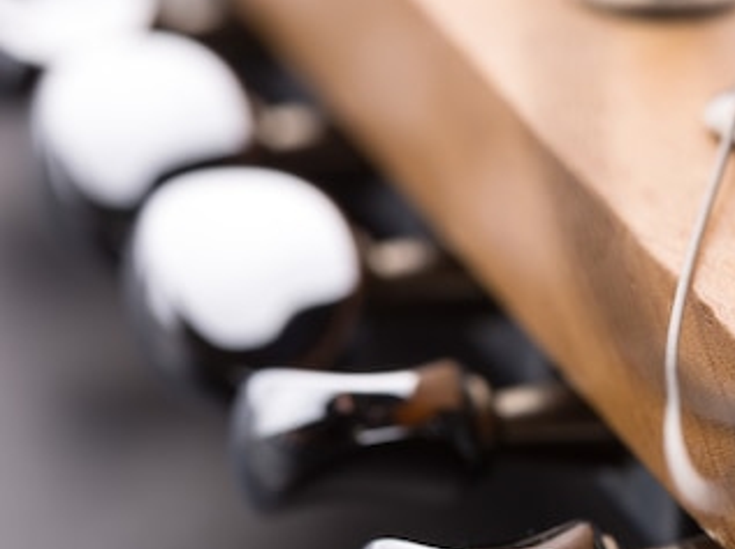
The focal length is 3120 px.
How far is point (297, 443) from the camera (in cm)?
19.5
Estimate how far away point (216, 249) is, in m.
0.211
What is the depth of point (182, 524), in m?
0.215
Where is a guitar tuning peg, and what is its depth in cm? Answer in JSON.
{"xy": [395, 427], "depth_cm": 19.8}
